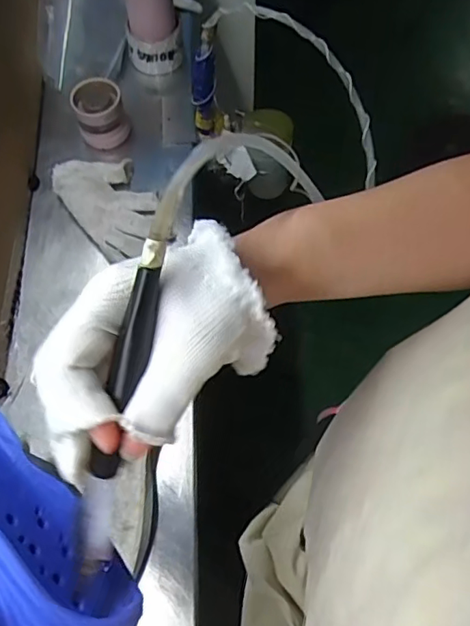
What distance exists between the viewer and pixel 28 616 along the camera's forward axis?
22.6 centimetres

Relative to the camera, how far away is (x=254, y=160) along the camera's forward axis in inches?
32.68

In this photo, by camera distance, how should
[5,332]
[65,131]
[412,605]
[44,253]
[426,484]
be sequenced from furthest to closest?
[65,131], [44,253], [5,332], [426,484], [412,605]

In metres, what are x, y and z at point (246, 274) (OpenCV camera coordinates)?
(0.005, -0.017, 0.240)

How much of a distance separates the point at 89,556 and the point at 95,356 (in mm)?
93

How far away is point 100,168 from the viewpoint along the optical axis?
2.377 feet

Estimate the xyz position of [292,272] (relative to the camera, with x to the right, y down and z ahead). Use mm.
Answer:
(28, -20, 265)

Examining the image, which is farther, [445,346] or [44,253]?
[44,253]

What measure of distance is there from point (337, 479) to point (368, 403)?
45 mm

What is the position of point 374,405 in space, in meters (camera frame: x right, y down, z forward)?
(0.075, 0.050, 0.297)

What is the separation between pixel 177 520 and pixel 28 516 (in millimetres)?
311

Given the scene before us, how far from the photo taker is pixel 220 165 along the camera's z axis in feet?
2.692

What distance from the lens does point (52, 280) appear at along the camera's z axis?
684mm

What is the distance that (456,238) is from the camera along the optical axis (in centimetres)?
29.8

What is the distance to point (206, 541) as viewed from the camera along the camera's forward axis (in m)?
1.113

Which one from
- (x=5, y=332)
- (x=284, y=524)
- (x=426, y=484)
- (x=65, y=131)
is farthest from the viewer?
(x=65, y=131)

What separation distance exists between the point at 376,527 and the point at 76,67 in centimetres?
80.0

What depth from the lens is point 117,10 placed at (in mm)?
814

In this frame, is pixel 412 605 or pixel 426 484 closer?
pixel 412 605

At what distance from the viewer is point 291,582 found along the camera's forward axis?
0.395 m

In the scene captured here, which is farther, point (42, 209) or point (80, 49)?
point (80, 49)

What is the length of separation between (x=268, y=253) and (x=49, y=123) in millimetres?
632

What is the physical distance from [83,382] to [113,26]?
745 millimetres
